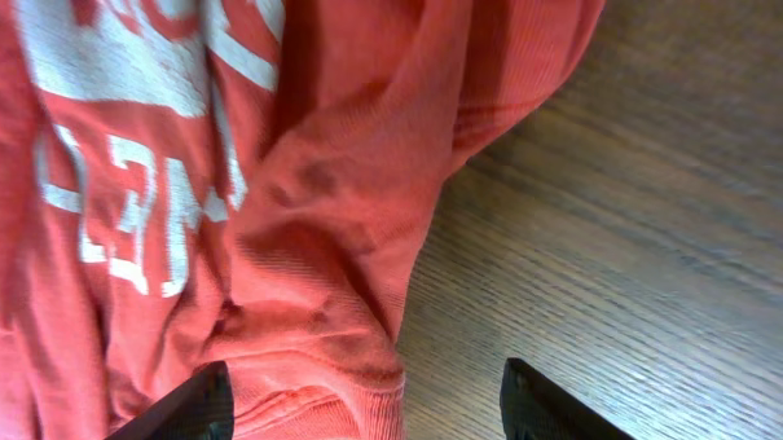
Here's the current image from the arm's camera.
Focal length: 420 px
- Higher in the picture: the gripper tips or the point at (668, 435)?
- In the picture, the gripper tips appear higher than the point at (668, 435).
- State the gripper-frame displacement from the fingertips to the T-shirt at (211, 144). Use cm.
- The T-shirt at (211, 144) is 3.5 centimeters to the left, 4.9 centimeters up and 2.3 centimeters forward.
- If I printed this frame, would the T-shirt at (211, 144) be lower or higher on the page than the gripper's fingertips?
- The T-shirt at (211, 144) is higher in the frame.
